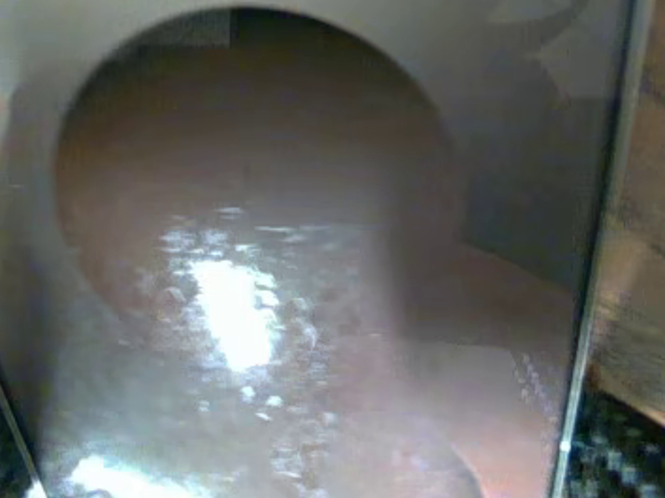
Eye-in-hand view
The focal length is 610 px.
**Question:** From the tips of the fingers, how far is it to the phone? A rough figure will do. Say it as you would aloud.
**Answer:** two inches

